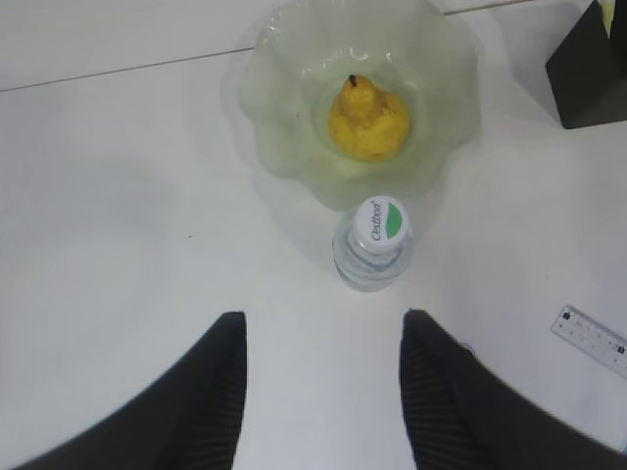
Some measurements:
The bottle: still ahead of the fingertips after they advance 400 millimeters in the direction they face? (yes/no)
Answer: No.
The dark block at pixel (586, 70): still ahead of the fingertips after they advance 430 millimeters in the direction they face? (yes/no)
Answer: No.
Check whether the end effector's approach axis comes within 27 millimeters of the bottle. (yes/no)
Answer: No.
Is the dark block at pixel (586, 70) on the left or right of the gripper as seen in the photo? Tell me briefly.
Answer: Right, no doubt.
